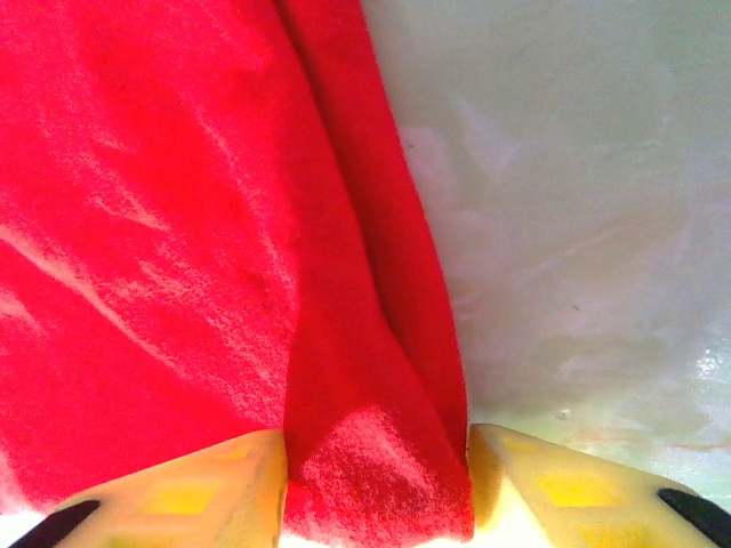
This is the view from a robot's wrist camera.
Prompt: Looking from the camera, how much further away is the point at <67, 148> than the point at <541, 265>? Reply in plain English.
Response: Estimated 2.0 cm.

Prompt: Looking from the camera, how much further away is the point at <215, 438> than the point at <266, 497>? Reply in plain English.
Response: Estimated 3.4 cm.

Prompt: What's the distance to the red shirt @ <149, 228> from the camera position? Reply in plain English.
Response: Roughly 9.7 cm from the viewpoint.

